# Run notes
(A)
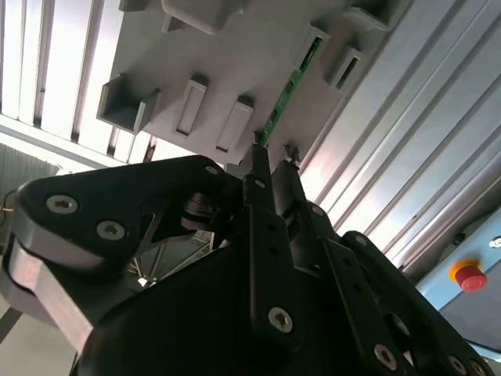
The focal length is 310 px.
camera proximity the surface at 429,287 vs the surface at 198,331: surface at 198,331
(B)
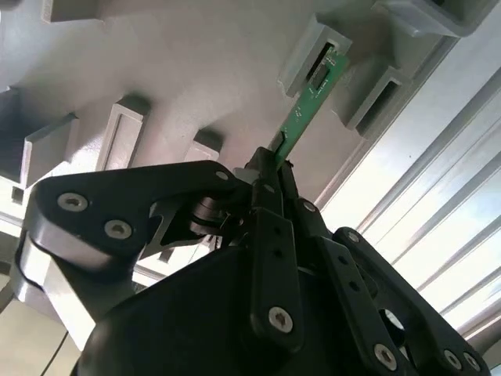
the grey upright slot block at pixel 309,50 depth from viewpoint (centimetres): 14.3
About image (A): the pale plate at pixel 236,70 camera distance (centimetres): 28.5
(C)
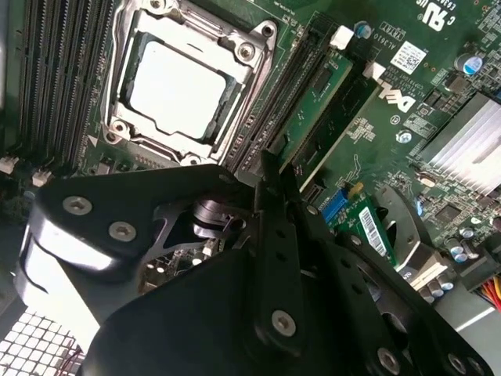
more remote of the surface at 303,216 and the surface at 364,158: surface at 364,158
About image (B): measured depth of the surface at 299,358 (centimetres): 6.6
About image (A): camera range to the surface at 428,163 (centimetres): 33.5
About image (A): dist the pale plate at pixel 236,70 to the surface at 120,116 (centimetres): 11.4
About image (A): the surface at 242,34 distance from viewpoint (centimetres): 26.9
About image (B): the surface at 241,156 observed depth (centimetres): 19.5
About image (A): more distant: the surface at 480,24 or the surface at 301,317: surface at 480,24
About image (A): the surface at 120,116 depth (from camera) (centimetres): 28.4
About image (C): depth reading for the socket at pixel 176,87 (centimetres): 16.0
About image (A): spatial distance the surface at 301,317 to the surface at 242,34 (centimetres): 25.8
